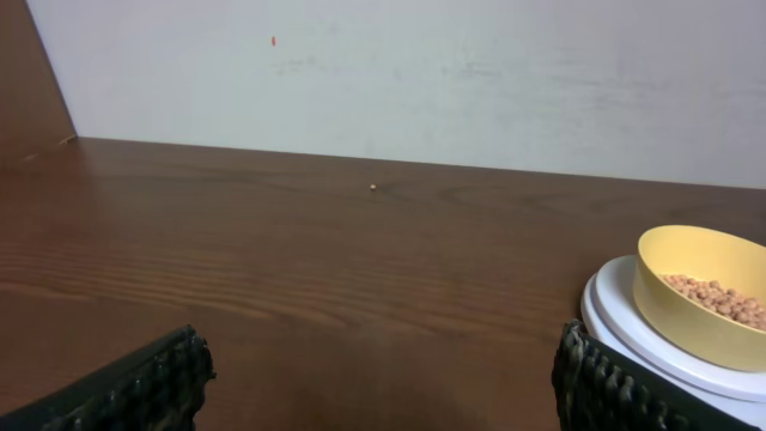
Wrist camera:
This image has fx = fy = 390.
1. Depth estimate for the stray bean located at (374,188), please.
526 mm
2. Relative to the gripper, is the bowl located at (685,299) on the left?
No
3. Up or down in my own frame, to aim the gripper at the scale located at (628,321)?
Down
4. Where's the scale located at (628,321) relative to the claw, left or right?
Right
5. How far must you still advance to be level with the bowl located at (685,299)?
123 mm
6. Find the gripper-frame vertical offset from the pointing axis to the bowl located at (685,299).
Down: 81 mm
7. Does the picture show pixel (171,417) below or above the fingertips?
Below
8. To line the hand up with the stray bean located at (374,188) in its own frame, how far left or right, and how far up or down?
Left: 17 mm and down: 126 mm
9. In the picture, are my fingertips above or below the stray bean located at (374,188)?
Below
